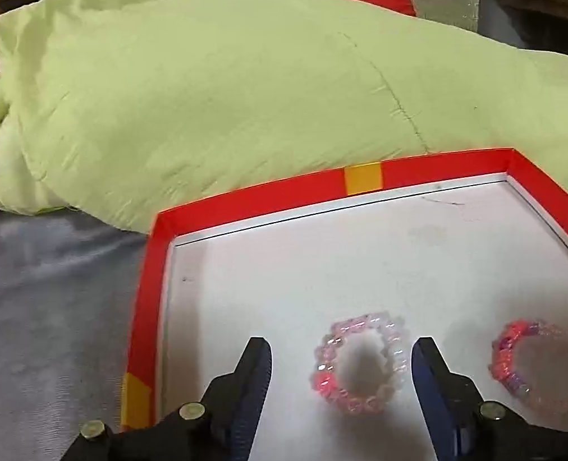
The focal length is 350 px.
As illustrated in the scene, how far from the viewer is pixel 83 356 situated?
0.181 m

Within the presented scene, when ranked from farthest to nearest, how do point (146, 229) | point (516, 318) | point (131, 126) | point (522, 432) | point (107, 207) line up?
point (146, 229) > point (107, 207) > point (131, 126) > point (516, 318) > point (522, 432)

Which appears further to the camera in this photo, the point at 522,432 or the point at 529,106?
the point at 529,106

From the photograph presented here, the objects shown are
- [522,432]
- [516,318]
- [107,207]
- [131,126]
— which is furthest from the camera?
[107,207]

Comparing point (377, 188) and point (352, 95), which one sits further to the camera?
point (377, 188)

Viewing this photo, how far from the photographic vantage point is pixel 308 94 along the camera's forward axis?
200mm

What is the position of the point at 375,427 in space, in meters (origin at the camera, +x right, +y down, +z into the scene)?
(0.036, 0.082, 0.123)

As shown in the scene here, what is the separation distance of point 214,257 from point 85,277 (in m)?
0.122

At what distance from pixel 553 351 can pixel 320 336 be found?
11.9 cm

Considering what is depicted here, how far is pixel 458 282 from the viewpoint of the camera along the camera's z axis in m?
0.168

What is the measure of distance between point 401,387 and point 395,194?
13.5cm

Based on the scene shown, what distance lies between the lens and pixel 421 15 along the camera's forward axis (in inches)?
25.39

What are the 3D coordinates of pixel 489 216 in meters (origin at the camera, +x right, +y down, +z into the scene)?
(0.136, -0.012, 0.201)

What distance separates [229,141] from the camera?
0.207 meters

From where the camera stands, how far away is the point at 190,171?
21.4cm

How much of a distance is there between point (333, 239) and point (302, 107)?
0.275 ft

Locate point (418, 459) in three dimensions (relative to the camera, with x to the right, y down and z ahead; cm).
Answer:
(5.1, 9.1, 10.7)

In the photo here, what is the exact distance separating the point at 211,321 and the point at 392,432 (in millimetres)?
109

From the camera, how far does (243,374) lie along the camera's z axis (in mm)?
93

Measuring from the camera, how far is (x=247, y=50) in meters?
0.191

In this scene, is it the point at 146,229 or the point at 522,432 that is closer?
the point at 522,432

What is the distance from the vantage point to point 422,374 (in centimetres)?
9.7

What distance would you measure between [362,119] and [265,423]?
182mm
